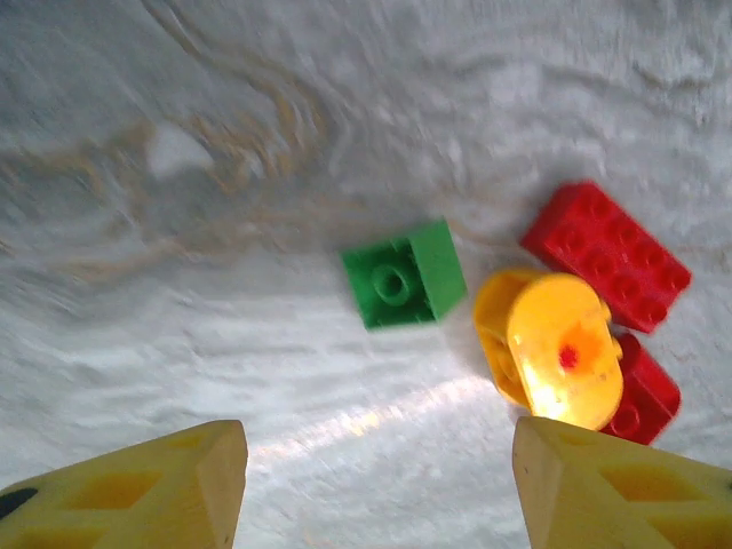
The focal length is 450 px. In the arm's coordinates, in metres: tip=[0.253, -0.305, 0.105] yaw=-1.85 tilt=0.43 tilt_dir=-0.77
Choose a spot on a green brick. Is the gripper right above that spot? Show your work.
Green brick: at (405, 279)
Spot straight below the gripper: (331, 348)
Offset right in the image ~ 0.023 m
Offset up in the image ~ 0.029 m
Image right, in the arm's axes = (cos(yaw), sin(yaw)) = (cos(-1.85), sin(-1.85)) = (-0.276, -0.961)
Image up, in the arm's axes = (-sin(yaw), cos(yaw)) = (0.961, -0.276)
Move = offset right * image right + offset up * image up = 0.023 * (-0.276, -0.961) + 0.029 * (0.961, -0.276) = (0.022, -0.030) m
New position = tip + move = (0.253, -0.305) + (0.022, -0.030) = (0.275, -0.335) m
Length of the move = sqrt(0.022**2 + (-0.030)**2) = 0.037 m
Lined up (within 0.02 m)? 0.037 >= 0.02, so no
